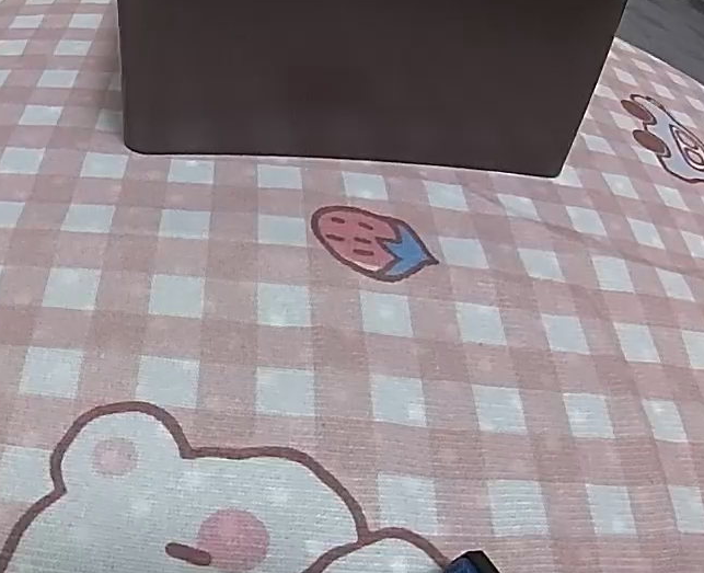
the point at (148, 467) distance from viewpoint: 118 millimeters.
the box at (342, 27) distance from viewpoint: 168 millimeters.
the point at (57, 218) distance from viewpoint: 157 millimeters.
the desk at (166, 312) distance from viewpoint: 144 millimeters.
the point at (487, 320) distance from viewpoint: 164 millimeters.
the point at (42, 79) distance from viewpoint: 203 millimeters.
